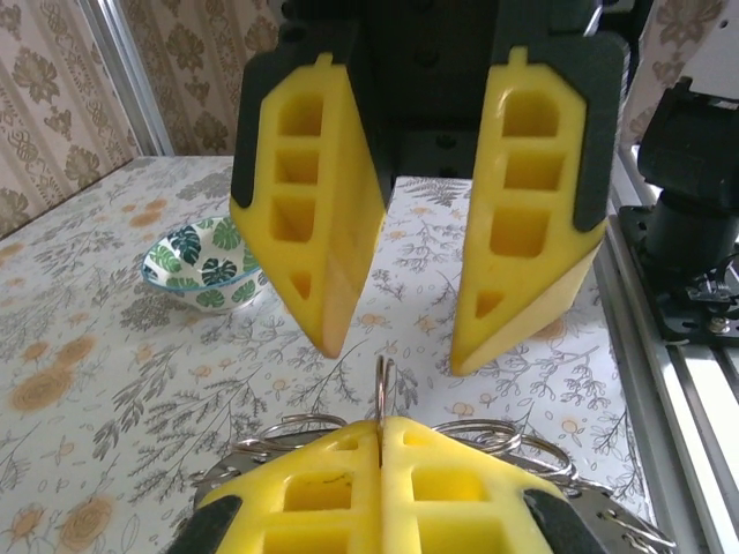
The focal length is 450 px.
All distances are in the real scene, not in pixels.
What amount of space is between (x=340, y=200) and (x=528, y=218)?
4.1cm

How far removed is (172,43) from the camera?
71.3 cm

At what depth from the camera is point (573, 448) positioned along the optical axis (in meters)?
0.273

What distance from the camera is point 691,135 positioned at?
0.313 m

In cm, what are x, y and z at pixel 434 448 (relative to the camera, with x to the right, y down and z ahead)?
(1.0, 2.9, 7.7)

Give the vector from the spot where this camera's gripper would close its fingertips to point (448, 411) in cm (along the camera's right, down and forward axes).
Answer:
(4.9, 5.6, 20.9)

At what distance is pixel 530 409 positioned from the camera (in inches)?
11.75

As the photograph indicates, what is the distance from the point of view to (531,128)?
3.81 inches

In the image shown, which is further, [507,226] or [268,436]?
[268,436]

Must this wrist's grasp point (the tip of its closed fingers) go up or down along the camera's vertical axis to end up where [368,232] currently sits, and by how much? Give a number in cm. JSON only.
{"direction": "up", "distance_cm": 4.7}

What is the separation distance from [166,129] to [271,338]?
24.25 inches

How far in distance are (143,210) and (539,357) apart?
53.5 centimetres

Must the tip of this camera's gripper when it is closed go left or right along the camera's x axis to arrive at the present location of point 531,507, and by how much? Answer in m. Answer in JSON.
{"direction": "right", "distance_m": 0.020}

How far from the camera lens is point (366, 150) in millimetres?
121

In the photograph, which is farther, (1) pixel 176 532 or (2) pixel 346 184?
(1) pixel 176 532

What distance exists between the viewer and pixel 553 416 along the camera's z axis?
11.49 inches

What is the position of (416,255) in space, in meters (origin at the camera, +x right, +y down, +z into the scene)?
(0.043, -0.022, 0.457)

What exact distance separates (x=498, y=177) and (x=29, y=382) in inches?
16.61

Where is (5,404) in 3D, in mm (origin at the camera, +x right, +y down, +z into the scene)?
(-285, 98, 344)

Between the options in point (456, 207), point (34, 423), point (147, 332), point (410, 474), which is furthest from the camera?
point (456, 207)

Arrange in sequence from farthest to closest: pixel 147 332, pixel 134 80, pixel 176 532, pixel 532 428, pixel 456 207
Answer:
pixel 134 80 → pixel 456 207 → pixel 147 332 → pixel 532 428 → pixel 176 532

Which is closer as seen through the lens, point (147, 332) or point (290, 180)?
point (290, 180)

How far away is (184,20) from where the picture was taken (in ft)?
2.248

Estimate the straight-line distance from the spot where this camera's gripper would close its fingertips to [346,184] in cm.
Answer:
5.9

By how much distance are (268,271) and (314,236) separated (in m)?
0.013

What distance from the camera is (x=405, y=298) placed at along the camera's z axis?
0.403 meters

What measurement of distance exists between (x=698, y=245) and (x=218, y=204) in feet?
1.737
